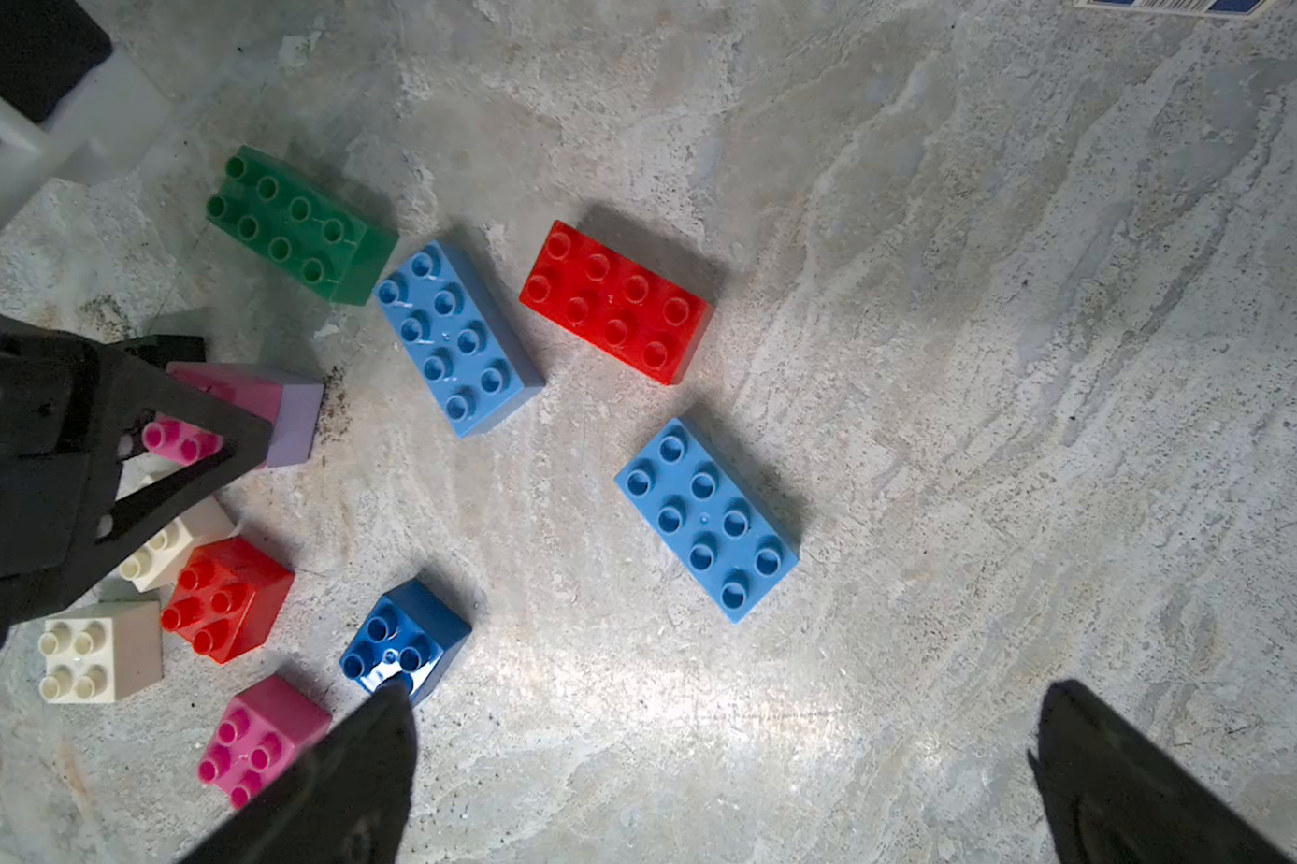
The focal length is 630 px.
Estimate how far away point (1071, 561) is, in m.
0.217
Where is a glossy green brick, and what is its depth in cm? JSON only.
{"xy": [266, 206], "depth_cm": 24.2}
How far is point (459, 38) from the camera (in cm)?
25.2
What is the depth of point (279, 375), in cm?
25.1
